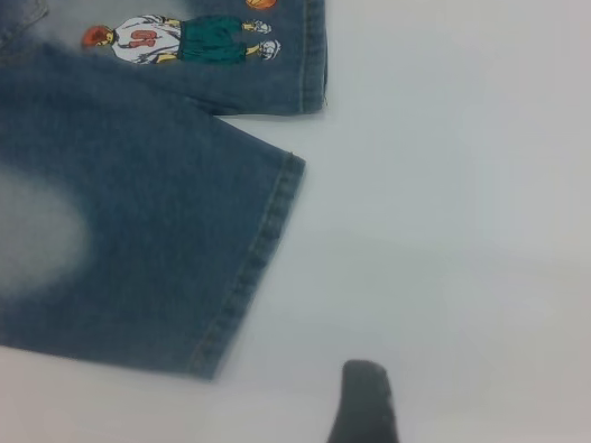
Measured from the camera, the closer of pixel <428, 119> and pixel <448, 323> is pixel <448, 323>.
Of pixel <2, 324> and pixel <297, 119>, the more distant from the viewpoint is pixel <297, 119>.
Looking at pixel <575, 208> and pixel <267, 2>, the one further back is pixel <267, 2>.
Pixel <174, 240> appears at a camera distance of 18.4 in.
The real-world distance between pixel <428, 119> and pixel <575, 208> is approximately 4.9 in.
